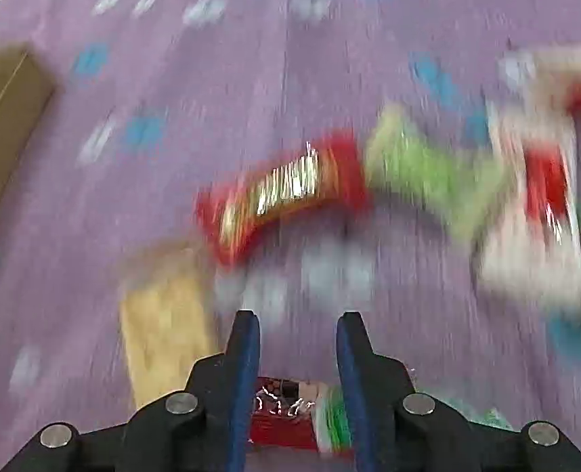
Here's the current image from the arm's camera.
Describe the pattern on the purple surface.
Scattered white and blue spots
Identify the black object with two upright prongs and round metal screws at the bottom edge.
It is the robot's gripper.
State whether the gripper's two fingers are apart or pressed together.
The gripper's two fingers are apart.
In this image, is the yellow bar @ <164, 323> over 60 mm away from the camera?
yep
